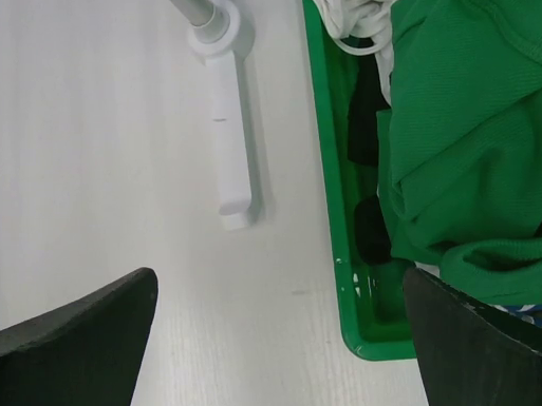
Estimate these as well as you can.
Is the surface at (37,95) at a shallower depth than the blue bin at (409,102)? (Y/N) Blue bin not found
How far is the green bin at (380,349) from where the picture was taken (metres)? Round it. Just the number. 0.25
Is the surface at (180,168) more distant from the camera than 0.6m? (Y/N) N
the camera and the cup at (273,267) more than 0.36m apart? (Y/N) Not found
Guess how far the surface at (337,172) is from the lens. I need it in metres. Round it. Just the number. 0.28
